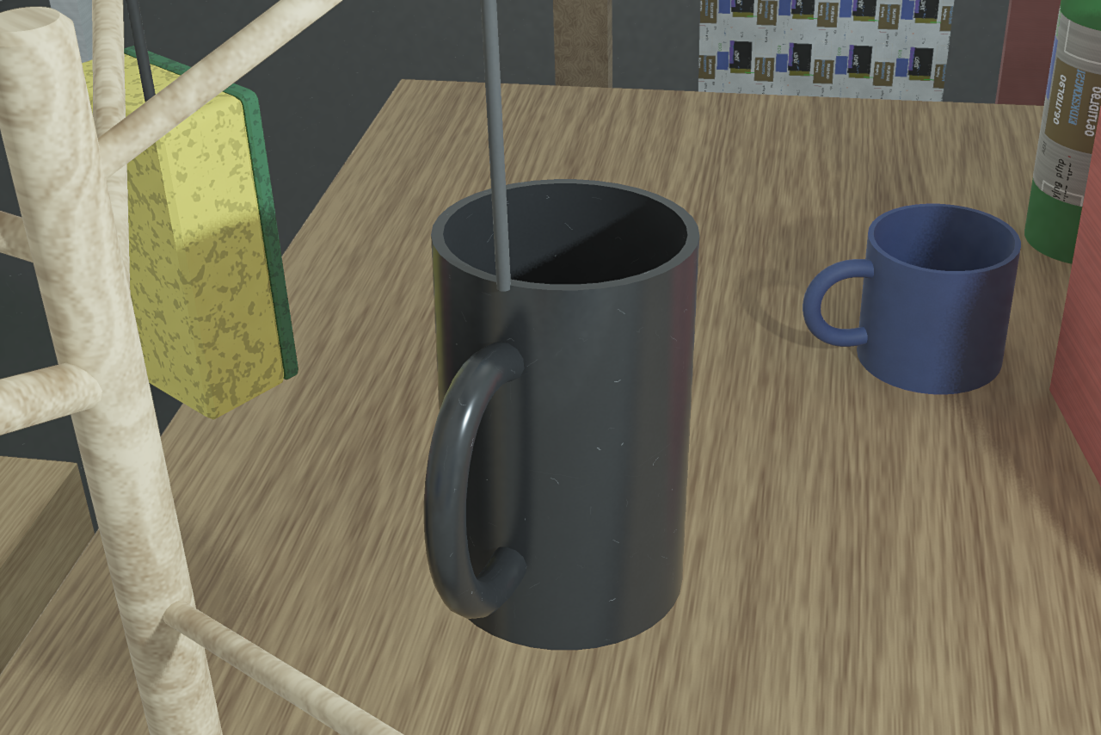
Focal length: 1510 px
Operator: Need depth of the sponge @ 206,250 from the camera. Answer in cm. Number only.
Robot: 50.4
Operator: Check if the mug @ 562,412 is closer to camera than the spot at 958,376.
Robot: Yes.
Operator: Work out how far the spot at 958,376 is from the spot at 830,5. Answer in cm. Number only.
Robot: 164.4
Operator: From the viewpoint of this shot, is the spot at 518,434 under 20 cm away?
Robot: No.
Operator: The sponge @ 206,250 from the mug @ 562,412, distance (cm)? Number only.
Robot: 18.7
